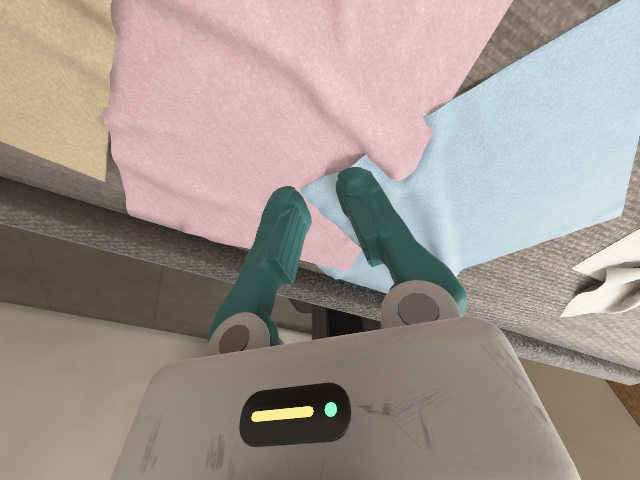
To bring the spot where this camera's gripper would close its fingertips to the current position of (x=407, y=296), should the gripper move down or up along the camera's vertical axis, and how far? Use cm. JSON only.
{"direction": "down", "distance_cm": 3.4}

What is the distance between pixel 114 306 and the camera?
1.41 meters

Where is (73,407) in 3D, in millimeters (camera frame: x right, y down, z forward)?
(-1160, 788, 1237)

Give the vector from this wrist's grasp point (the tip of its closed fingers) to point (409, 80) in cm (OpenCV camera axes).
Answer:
(8.0, -12.6, 11.8)

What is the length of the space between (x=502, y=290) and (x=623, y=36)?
38.3 cm

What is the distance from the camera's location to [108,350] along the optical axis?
143.3 centimetres

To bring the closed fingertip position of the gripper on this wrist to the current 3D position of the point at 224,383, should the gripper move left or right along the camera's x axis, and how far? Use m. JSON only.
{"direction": "left", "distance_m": 0.019}

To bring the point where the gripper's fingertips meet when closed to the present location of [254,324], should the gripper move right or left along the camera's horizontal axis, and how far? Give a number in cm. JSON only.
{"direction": "left", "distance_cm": 2.0}

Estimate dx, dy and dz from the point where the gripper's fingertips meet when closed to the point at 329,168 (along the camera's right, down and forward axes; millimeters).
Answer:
(10, -62, 179)

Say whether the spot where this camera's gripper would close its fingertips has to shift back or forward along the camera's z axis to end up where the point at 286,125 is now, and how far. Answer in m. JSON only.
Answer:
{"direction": "forward", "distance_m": 0.145}

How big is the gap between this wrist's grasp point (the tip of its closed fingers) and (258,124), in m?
0.18

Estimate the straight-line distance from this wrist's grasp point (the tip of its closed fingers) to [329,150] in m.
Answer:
0.18

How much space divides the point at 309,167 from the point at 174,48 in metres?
0.16

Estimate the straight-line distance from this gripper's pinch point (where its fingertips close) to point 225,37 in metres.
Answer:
0.19

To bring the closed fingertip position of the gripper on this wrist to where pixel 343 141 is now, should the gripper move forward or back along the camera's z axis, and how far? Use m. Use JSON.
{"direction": "forward", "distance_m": 0.157}

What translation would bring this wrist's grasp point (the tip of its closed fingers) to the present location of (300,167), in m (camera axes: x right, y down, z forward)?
(-0.023, -0.063, 0.178)

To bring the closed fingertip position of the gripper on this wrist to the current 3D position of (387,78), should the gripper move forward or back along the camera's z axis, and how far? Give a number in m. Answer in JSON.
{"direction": "forward", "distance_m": 0.117}

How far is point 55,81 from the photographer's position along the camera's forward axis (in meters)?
0.23

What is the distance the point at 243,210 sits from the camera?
13.24 inches

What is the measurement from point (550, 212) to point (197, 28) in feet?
1.48
